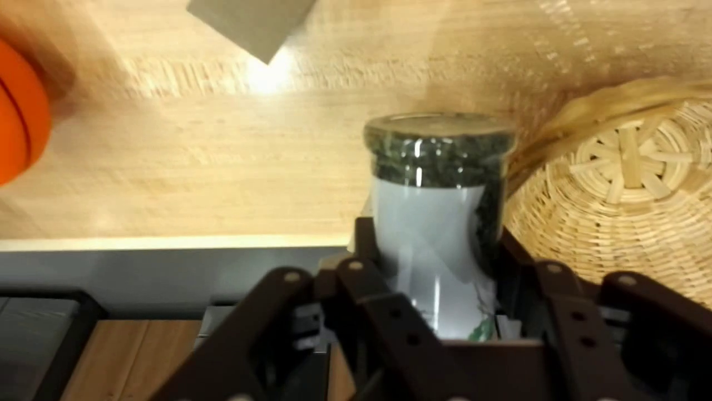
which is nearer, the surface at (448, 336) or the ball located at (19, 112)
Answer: The surface at (448, 336)
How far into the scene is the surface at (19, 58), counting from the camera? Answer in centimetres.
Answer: 21 cm
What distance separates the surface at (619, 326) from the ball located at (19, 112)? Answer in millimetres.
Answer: 264 mm
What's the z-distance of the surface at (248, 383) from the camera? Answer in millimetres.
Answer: 81 mm
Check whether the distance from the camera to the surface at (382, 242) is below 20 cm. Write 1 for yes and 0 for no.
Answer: 1
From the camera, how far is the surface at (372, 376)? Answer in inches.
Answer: 4 in
